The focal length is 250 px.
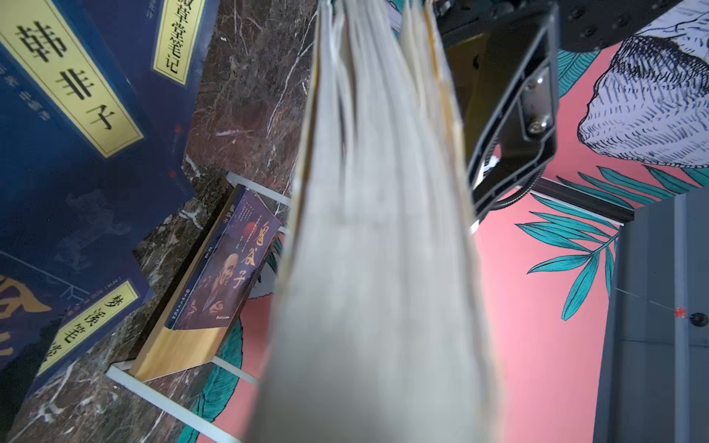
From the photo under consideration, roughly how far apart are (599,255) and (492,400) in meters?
0.933

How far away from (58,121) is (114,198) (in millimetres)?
60

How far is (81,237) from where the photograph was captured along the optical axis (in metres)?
0.189

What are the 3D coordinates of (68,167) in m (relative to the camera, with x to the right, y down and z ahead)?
(-0.192, -0.040, 0.169)

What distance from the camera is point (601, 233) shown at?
29.03 inches

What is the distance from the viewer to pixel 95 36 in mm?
154

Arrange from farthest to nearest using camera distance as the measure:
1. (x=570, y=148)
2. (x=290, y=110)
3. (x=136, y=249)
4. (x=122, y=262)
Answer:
(x=570, y=148), (x=290, y=110), (x=136, y=249), (x=122, y=262)

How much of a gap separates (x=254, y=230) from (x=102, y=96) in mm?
288

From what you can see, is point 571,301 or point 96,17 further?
point 571,301

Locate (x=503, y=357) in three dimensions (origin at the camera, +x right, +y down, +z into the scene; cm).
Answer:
(41.1, 32.1, 66.9)

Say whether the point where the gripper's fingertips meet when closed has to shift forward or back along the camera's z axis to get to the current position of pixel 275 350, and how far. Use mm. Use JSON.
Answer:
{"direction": "back", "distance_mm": 19}

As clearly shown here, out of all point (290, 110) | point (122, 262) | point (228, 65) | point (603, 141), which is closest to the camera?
point (122, 262)

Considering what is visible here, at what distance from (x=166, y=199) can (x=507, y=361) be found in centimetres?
81.5

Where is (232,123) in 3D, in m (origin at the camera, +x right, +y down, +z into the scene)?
(-0.177, -0.148, 0.371)

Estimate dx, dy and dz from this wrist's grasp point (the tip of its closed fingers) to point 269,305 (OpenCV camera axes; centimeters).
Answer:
(-21.6, 13.7, 56.8)

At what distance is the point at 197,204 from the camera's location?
362 mm

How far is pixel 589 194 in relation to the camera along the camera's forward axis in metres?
0.742

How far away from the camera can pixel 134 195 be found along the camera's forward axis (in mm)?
214

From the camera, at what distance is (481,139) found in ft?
0.314

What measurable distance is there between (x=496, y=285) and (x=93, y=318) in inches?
32.24

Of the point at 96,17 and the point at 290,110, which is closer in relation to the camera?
the point at 96,17

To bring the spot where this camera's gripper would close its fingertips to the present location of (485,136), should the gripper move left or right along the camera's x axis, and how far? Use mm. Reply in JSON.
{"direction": "right", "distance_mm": 53}

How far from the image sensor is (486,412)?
8.1cm

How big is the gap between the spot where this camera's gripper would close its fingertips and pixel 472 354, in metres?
0.044

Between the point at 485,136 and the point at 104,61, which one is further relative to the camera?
the point at 104,61

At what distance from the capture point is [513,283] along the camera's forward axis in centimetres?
71.2

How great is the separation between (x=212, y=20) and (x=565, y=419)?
1.020 m
